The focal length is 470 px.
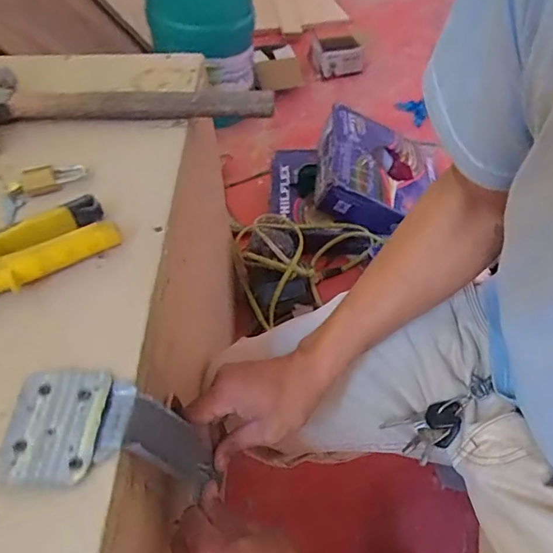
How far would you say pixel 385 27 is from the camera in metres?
1.593

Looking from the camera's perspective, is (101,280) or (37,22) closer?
(101,280)

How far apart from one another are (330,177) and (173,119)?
0.412 m

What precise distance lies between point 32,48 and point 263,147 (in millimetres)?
532

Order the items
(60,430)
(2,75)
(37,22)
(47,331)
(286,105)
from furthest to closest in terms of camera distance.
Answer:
(286,105), (37,22), (2,75), (47,331), (60,430)

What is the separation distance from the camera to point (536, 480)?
0.332 metres

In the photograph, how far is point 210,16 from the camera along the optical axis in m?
1.167

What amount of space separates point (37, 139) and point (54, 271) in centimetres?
21.8

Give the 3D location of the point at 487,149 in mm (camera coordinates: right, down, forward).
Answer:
(147, -85, 334)

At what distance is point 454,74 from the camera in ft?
1.134

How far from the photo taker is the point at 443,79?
36.1 cm

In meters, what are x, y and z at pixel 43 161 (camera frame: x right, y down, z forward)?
(-0.245, -0.115, 0.538)

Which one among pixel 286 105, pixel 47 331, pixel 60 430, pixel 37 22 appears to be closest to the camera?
pixel 60 430

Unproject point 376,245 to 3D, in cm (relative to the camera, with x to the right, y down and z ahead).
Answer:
(19.0, -5.2, 89.0)

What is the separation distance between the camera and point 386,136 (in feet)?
3.363

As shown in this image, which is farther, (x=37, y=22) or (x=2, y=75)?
(x=37, y=22)

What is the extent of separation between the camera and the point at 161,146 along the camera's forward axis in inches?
21.18

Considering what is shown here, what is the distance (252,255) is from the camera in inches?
31.60

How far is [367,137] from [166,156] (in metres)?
0.575

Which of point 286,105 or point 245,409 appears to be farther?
point 286,105

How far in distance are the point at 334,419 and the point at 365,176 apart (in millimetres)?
563

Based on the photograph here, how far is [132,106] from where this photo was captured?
0.535 meters
